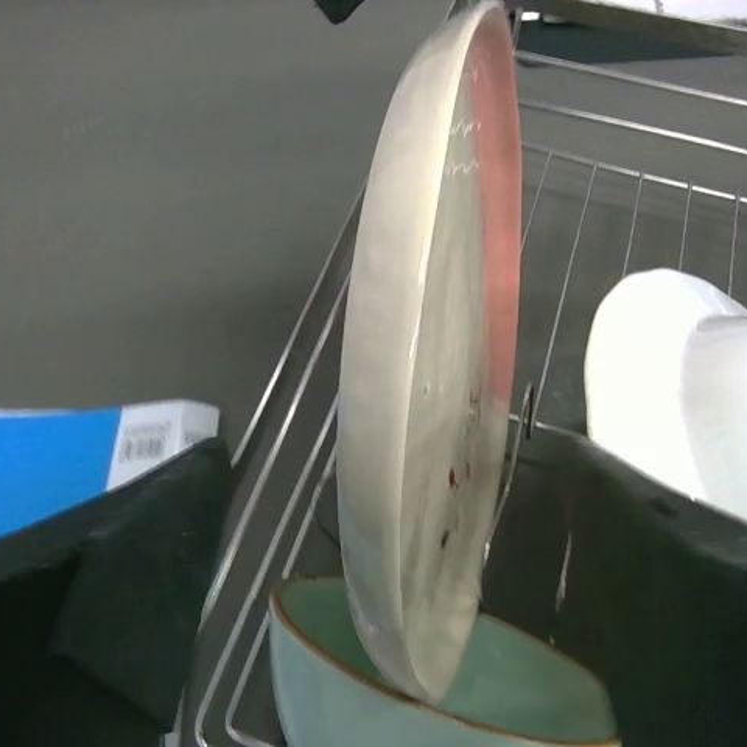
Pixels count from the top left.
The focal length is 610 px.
<question>What's the horizontal offset of the mint green bowl near [352, 697] from the tool tip in this view? (in cm)</question>
<answer>1.0 cm left</answer>
<question>Depth estimate for the mint green bowl near [352, 697], please. (in cm)</question>
<answer>14.9 cm</answer>
